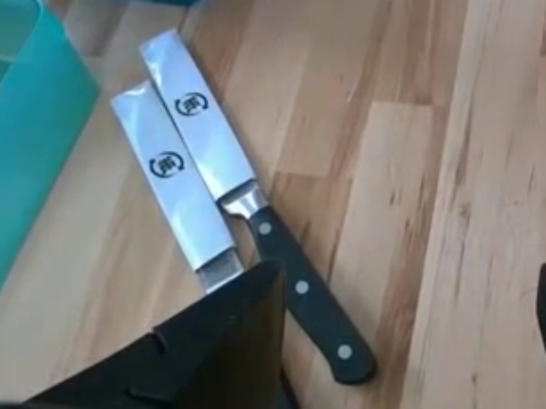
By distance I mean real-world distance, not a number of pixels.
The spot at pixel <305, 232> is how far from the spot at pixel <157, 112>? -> Approximately 11.6 centimetres.
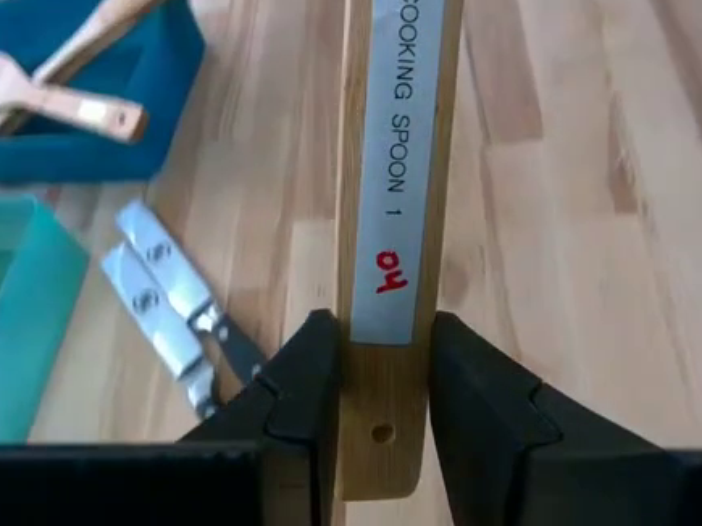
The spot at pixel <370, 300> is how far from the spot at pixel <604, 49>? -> Approximately 36.1 centimetres.
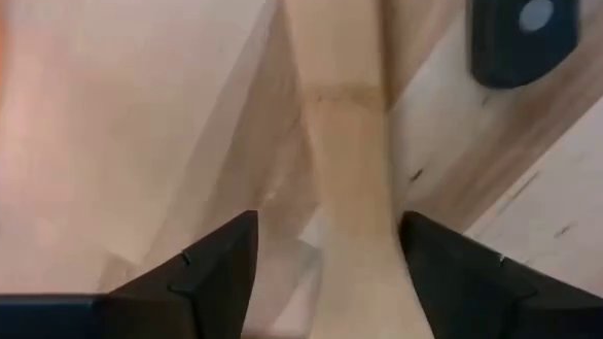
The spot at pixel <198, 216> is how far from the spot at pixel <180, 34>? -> Approximately 5.9 centimetres.
